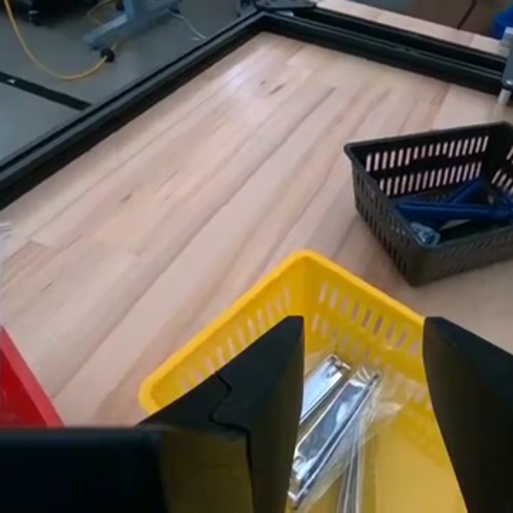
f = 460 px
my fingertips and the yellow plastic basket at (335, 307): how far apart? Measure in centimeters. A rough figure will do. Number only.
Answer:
14
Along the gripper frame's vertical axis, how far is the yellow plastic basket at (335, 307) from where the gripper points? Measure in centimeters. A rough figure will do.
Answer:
down: 5
